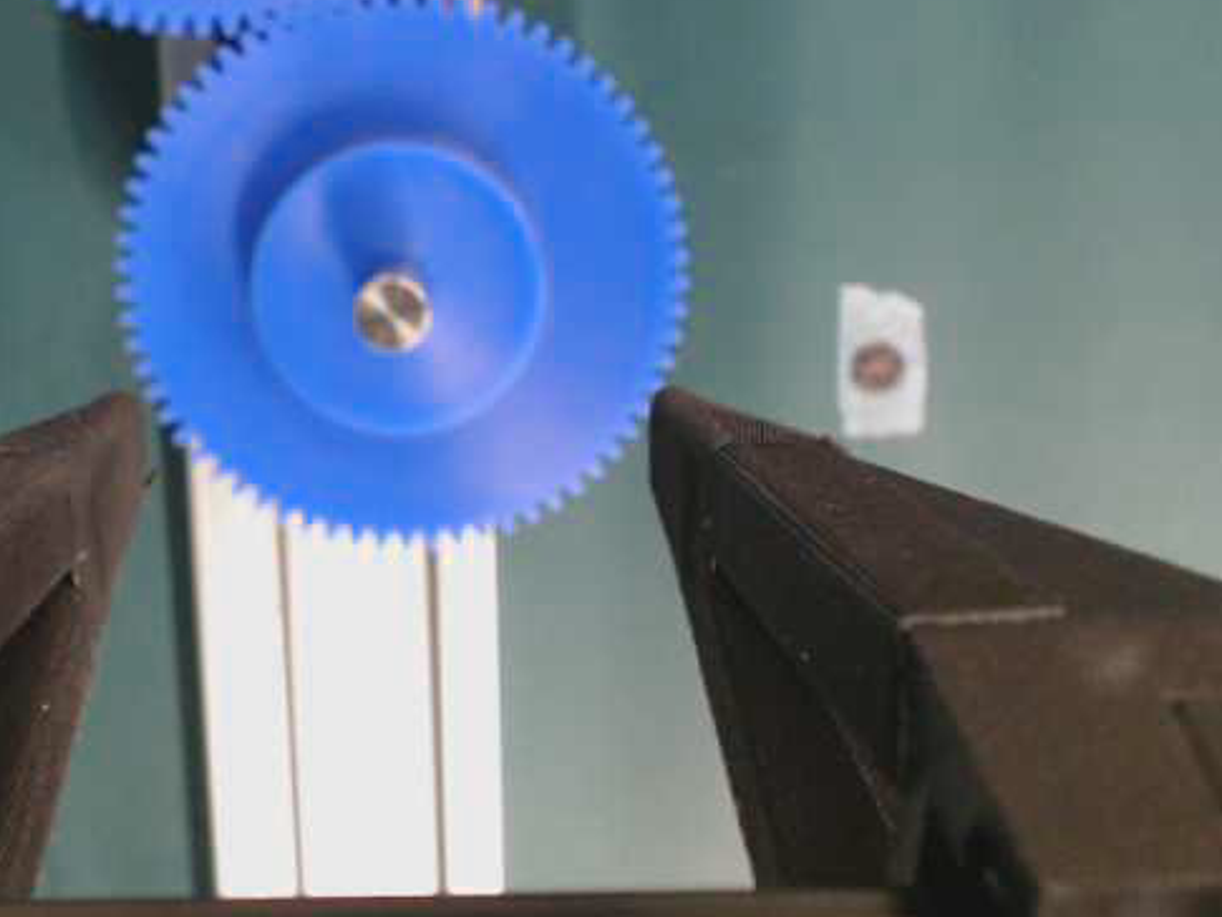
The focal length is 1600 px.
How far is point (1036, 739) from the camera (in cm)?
9.0
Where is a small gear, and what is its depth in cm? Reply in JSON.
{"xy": [404, 238], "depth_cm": 26.4}
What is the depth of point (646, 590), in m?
0.352
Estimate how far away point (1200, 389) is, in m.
0.338
